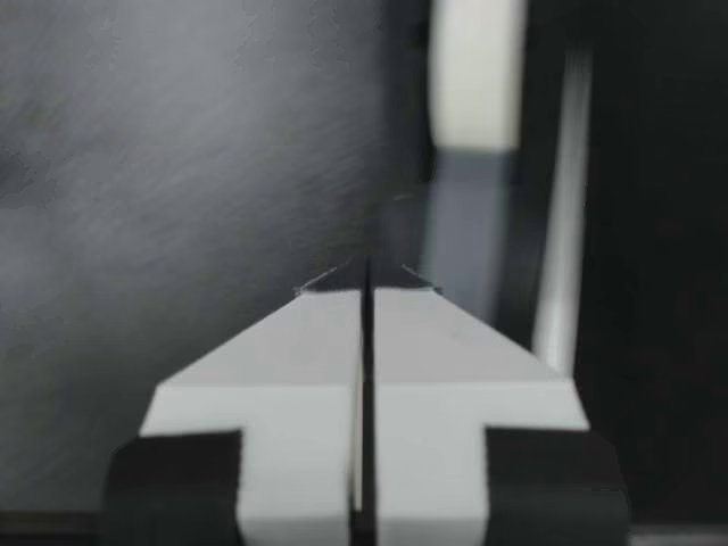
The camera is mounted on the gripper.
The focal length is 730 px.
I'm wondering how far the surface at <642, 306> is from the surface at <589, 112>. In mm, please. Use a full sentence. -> The distance of the surface at <589, 112> from the surface at <642, 306> is about 69 mm.
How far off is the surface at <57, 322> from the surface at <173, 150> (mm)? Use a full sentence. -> Going straight from the surface at <173, 150> to the surface at <57, 322> covers 91 mm.
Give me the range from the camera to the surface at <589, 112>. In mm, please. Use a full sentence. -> In camera coordinates, the surface at <589, 112> has a depth of 241 mm.
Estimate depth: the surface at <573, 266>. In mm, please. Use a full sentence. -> The camera is separated from the surface at <573, 266> by 252 mm.
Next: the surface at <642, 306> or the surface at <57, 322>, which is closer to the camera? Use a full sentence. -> Looking at the surface at <642, 306> and the surface at <57, 322>, the camera sits closer to the surface at <642, 306>.
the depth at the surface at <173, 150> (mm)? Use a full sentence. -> Relative to the camera, the surface at <173, 150> sits at a depth of 278 mm.
